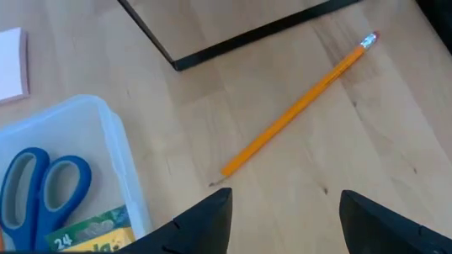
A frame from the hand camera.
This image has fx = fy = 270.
how should the end effector move to reach the blue-handled scissors, relative to itself
19.3 cm to the left, 6.3 cm down and 9.0 cm forward
What lateral offset do the fingertips have to make up to be aligned with the orange pencil at x=239, y=160?
2.8 cm to the left
How far ahead of your fingertips is the orange pencil at x=239, y=160, counting only the way the gripper faces?
11.1 cm
